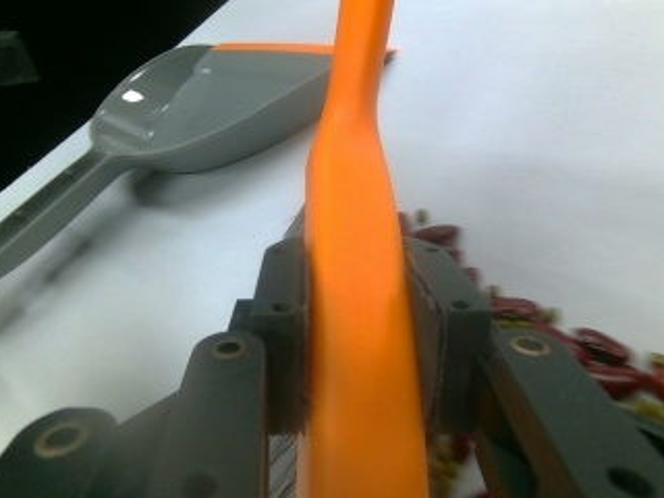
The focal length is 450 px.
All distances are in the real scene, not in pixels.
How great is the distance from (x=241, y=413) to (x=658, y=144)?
0.171 meters

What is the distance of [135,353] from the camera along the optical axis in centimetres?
18.7

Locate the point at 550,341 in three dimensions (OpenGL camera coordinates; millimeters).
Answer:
(34, -14, -72)

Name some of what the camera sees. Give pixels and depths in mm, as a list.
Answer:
- white table [598,133]: 171 mm

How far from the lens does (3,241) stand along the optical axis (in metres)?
0.215

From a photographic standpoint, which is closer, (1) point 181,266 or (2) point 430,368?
(2) point 430,368

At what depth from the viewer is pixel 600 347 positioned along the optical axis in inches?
4.85

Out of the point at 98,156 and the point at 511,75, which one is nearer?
the point at 511,75

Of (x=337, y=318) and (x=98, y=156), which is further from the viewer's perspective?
(x=98, y=156)

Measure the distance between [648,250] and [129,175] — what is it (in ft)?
0.908

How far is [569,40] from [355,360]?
20.4 centimetres

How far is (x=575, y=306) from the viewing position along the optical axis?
0.441 ft

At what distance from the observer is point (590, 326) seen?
12.9 cm

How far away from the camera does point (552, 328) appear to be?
5.20 inches

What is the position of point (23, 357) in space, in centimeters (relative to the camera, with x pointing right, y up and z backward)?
(-15.1, -5.4, -21.3)

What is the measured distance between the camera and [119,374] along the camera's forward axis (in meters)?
0.184

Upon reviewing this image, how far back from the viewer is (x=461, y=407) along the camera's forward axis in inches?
3.05

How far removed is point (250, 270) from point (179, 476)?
15.1cm
